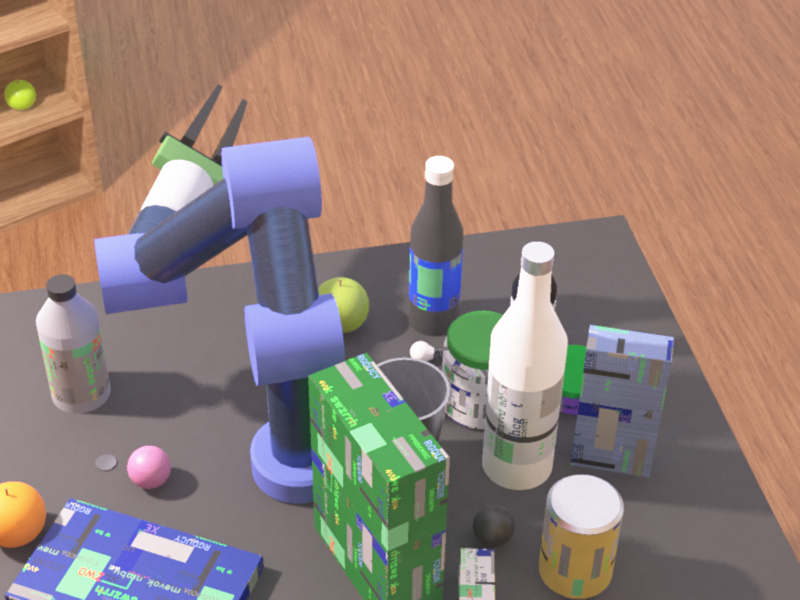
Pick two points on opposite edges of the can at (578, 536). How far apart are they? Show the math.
Physical size ≈ 7.2 cm
Endpoints: (543, 530), (617, 543)
Size in pixels = √((617 − 543)² + (543 − 530)²) = 75 px
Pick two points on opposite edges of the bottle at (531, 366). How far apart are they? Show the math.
Physical size ≈ 7.3 cm
Endpoints: (490, 361), (563, 370)
Size in pixels = √((563 − 490)² + (370 − 361)²) = 74 px
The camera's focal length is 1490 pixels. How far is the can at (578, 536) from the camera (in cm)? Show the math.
Distance = focal length × physical size ÷ size in pixels = 1490 × 7.2 ÷ 75 = 143.0 cm
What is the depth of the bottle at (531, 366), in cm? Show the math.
Distance = focal length × physical size ÷ size in pixels = 1490 × 7.3 ÷ 74 = 147.0 cm
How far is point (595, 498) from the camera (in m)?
1.43
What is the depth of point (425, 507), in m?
1.35
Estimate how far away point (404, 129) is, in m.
3.29
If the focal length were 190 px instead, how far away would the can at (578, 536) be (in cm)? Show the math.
Distance = focal length × physical size ÷ size in pixels = 190 × 7.2 ÷ 75 = 18.2 cm
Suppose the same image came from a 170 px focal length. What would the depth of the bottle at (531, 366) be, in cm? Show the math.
Distance = focal length × physical size ÷ size in pixels = 170 × 7.3 ÷ 74 = 16.8 cm
